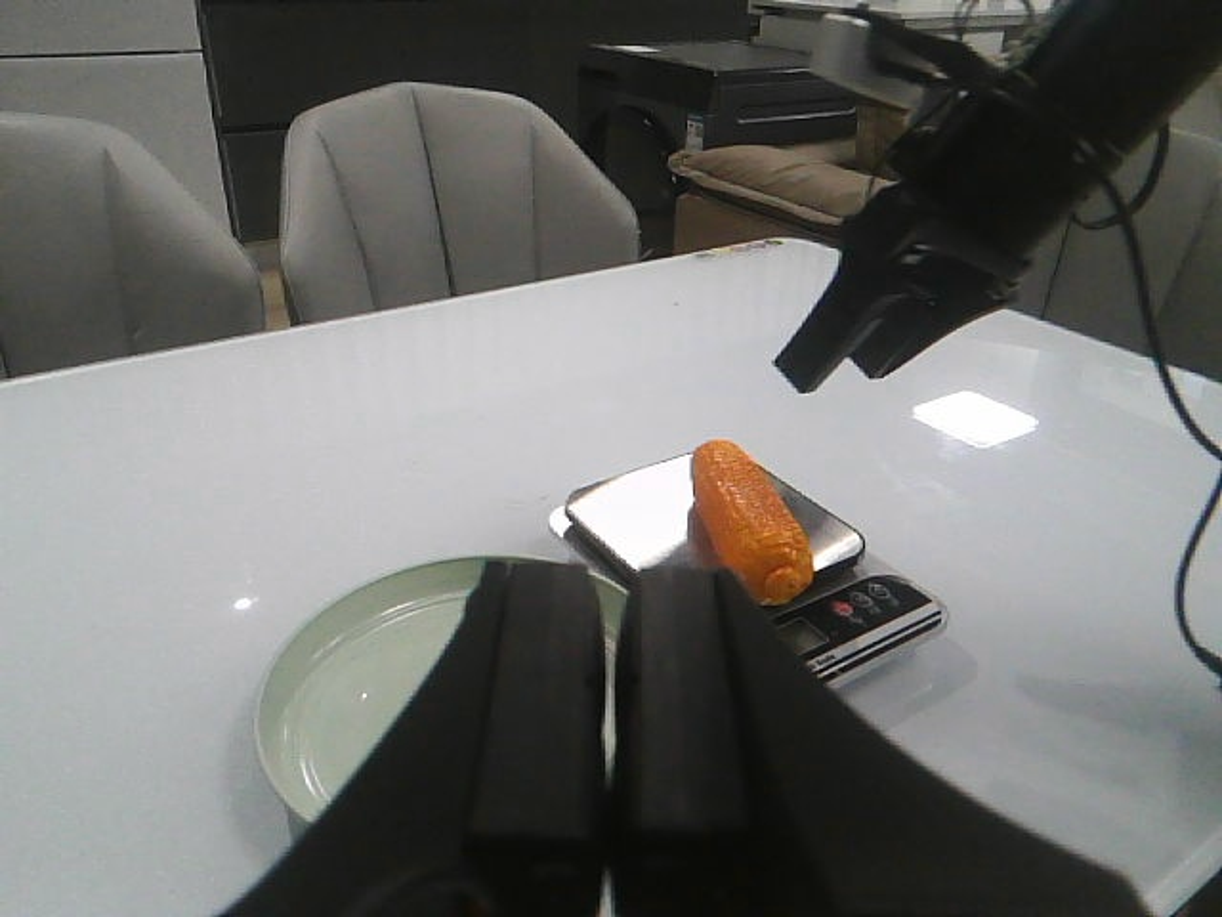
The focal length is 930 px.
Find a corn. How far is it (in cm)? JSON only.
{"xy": [757, 535], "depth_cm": 47.1}
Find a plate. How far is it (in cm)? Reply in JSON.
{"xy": [337, 686], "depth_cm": 46.0}
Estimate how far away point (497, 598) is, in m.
0.105
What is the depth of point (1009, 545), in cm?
60.2
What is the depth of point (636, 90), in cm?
229.0
